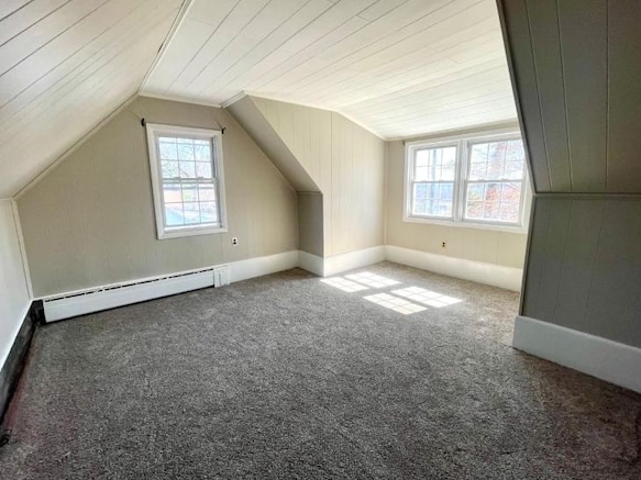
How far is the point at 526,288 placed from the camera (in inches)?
95.1

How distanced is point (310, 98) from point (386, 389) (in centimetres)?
305

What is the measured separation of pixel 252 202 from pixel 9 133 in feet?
9.12

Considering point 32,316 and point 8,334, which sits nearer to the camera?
point 8,334

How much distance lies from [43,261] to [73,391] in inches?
62.9

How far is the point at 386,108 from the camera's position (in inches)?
144

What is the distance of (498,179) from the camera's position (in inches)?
150

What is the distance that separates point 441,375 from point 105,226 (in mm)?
3459

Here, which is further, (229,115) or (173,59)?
(229,115)

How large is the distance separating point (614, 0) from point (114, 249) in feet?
13.3

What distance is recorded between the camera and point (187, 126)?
348 cm

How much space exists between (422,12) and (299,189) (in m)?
2.96

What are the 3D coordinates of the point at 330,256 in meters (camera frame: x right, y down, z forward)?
(0.13, 0.24, 4.39)

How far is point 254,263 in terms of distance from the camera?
432 centimetres

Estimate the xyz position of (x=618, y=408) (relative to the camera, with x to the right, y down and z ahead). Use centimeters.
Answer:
(173, 98, 185)

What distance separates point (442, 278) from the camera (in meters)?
4.27

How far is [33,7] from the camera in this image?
0.80 metres

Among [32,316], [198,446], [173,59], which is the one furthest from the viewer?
[32,316]

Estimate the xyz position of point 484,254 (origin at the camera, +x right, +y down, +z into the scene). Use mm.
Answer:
(2120, 184, 4024)

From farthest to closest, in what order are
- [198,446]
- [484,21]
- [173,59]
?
[173,59]
[484,21]
[198,446]

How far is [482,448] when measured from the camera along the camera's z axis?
1.56 metres

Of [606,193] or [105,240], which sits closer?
[606,193]

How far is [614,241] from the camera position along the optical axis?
2033 millimetres
